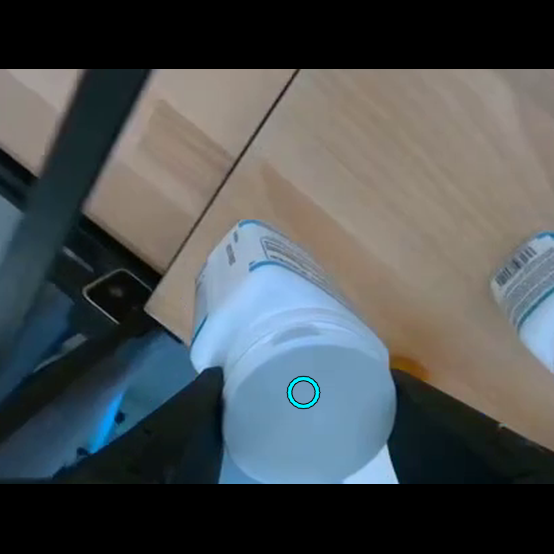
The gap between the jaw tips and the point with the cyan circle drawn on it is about 0.02 m.
